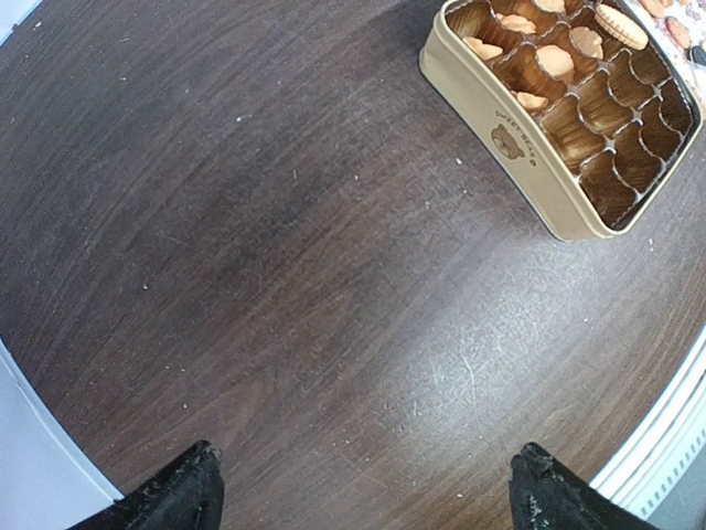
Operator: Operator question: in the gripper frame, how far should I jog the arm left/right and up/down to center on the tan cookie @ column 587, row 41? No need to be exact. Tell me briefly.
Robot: You'd move 16 cm right and 16 cm up.
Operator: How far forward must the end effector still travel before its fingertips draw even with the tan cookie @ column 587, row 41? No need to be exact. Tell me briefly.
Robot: About 19 cm, forward only.
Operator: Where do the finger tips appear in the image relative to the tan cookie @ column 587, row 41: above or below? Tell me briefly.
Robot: In the image, the finger tips are below the tan cookie @ column 587, row 41.
